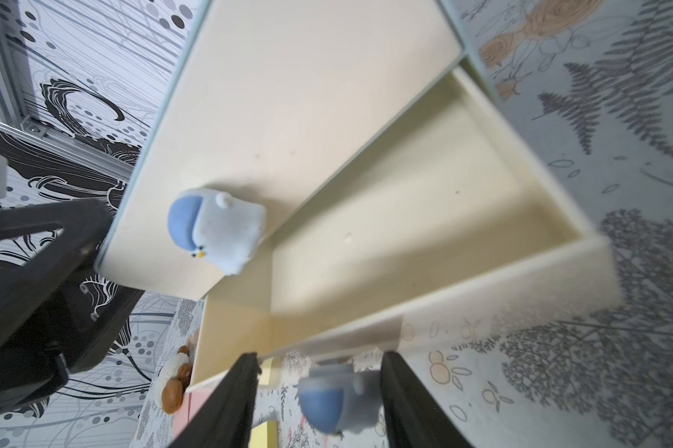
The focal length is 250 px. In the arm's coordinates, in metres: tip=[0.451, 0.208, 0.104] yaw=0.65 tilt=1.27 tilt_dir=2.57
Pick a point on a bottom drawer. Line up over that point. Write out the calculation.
Bottom drawer: pixel (442, 234)
Where the gripper would land: (436, 388)
Gap right in the picture: about 0.047 m
Gap up in the picture: about 0.046 m
Picture right, in the arm's axes = (cos(yaw), sin(yaw)) = (cos(0.65), sin(0.65)) = (0.796, 0.605)
Picture up, in the arm's axes = (-sin(yaw), cos(yaw)) = (-0.605, 0.796)
Move = gap right * picture right + gap up * picture up = 0.047 * (0.796, 0.605) + 0.046 * (-0.605, 0.796) = (0.010, 0.065) m
Target = tip + move = (0.451, 0.208) + (0.010, 0.065) = (0.461, 0.273) m
Length of the move = sqrt(0.010^2 + 0.065^2) = 0.066 m
Lined up before moving (within 0.02 m)? 0.066 >= 0.02, so no
